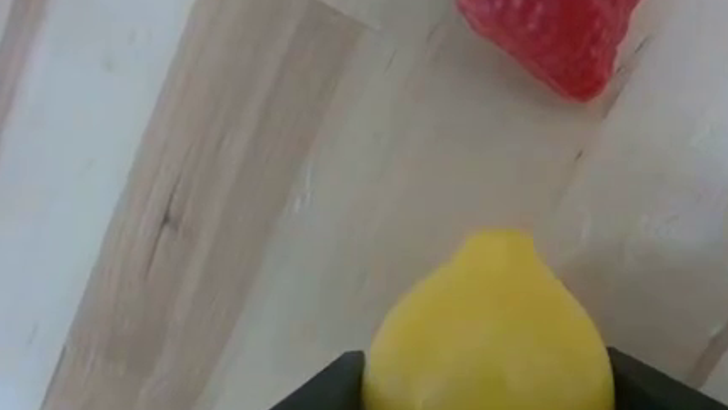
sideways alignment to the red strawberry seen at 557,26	right: 1.1 cm
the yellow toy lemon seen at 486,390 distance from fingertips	3.0 cm
